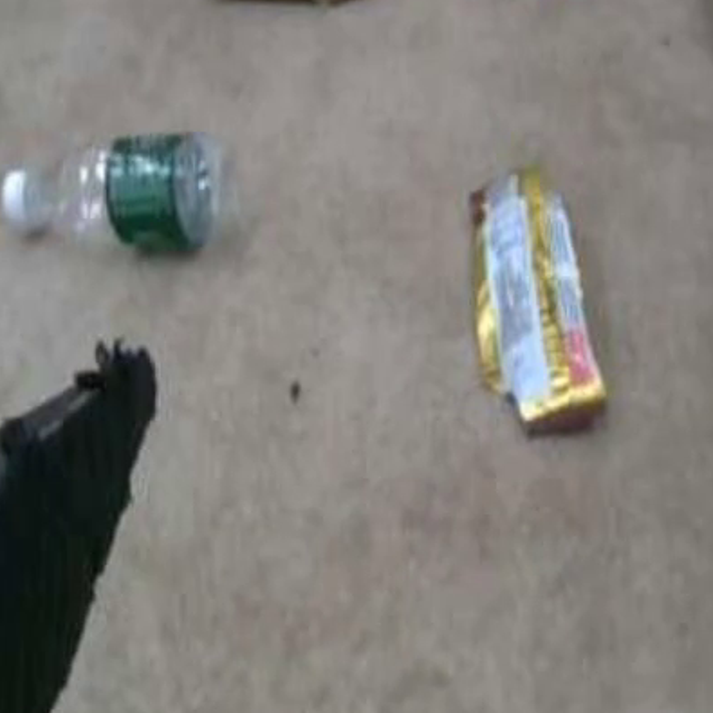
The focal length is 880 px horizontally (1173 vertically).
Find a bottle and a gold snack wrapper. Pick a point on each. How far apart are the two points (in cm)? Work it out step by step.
Bottle: pixel (148, 190), depth: about 61.6 cm
Gold snack wrapper: pixel (527, 307), depth: about 56.3 cm
Gap in the image plane: about 26.9 cm
Depth gap = 61.6 - 56.3 = 5.3 cm
Straight-line distance = sqrt(gap in the image plane^2 + depth gap^2) = sqrt(26.9^2 + 5.3^2) = 27.4 cm
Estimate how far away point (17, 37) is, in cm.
88.6
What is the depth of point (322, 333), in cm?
59.4
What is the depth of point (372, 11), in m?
0.886
